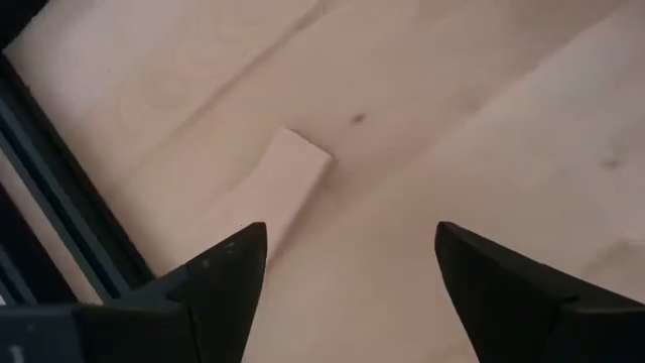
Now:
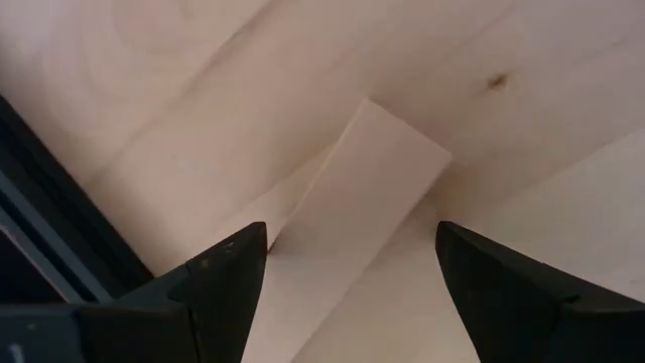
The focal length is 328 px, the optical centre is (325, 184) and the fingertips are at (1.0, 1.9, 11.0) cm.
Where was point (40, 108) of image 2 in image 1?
[83, 141]
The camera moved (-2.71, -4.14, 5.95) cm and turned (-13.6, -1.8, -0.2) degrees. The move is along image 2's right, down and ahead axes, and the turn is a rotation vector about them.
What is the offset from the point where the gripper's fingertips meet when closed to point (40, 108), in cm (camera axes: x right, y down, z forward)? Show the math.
In image 1: (83, 141)
Lens distortion: small
Corrected for the turn = (83, 141) rotated by (13.6, 1.8, 0.2) degrees = (85, 59)
Disparity in y = 59 − 108 = -49 px
Pixels from centre = 59 − 184 = -125 px
Depth = (focal length × move down − pixels from centre × move ahead) ÷ disparity = (328 × (-4.14) − (-125) × 5.95) ÷ (-49) = (-1357.92 − (-743.75)) ÷ (-49) = -614.17 ÷ (-49) = 12.5 cm
Right of the camera ≈ -11.0 cm
Down from the camera ≈ -3.0 cm
From the fingertips = (right, down, depth) − fingertips = (-11.0, -3.0, 12.5) − (1.0, 1.9, 11.0) = (-12.0, -4.9, 1.5) cm
Is that point where the fingertips would close? no
